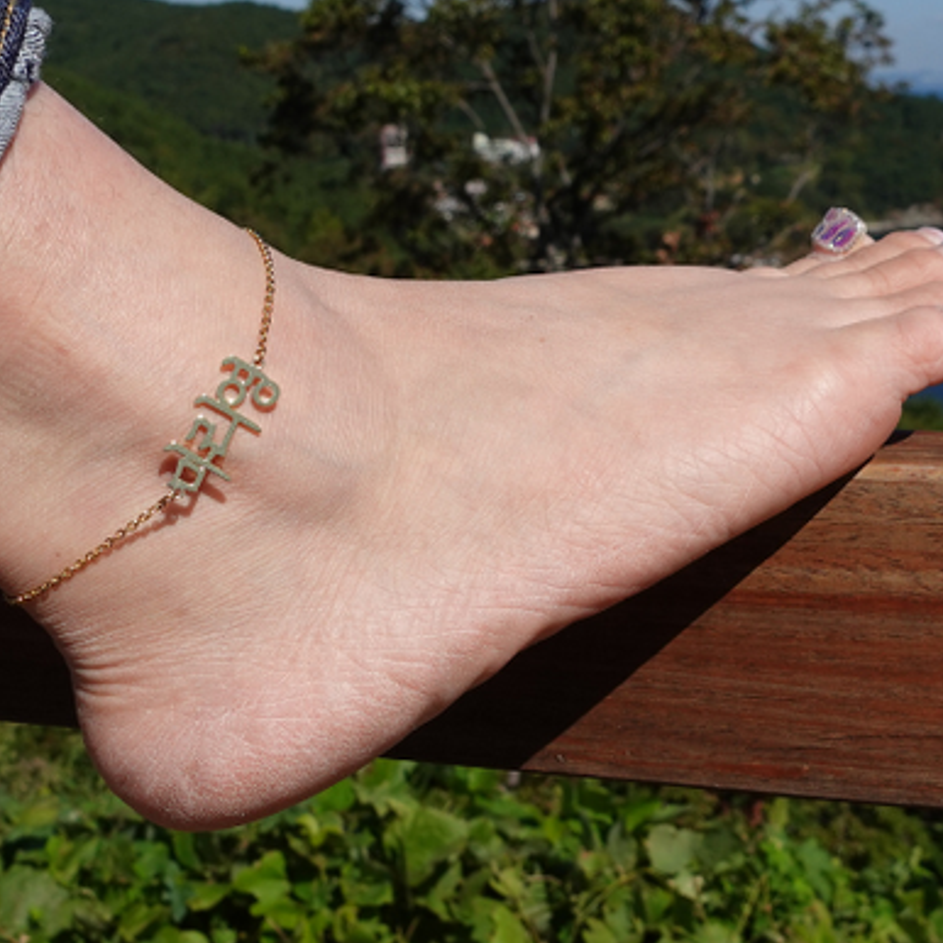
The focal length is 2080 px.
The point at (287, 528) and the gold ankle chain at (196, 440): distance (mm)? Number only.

36

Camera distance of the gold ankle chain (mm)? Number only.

483

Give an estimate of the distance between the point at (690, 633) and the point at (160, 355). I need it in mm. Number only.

144

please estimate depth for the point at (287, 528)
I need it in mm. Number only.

503

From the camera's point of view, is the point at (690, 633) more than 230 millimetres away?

yes

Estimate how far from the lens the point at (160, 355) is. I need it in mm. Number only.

476

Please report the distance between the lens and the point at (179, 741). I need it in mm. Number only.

507

